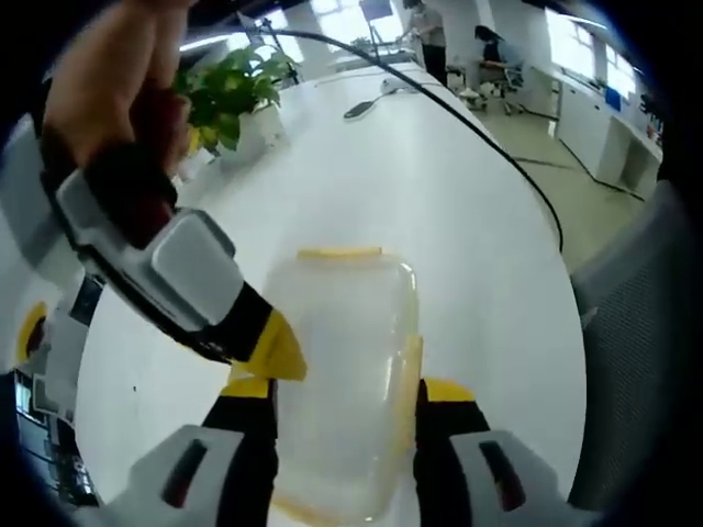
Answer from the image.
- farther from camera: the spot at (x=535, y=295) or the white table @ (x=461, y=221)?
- The white table @ (x=461, y=221).
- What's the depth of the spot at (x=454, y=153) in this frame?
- 30.8 centimeters.
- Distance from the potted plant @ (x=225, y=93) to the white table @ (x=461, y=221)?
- 50.5 centimeters.
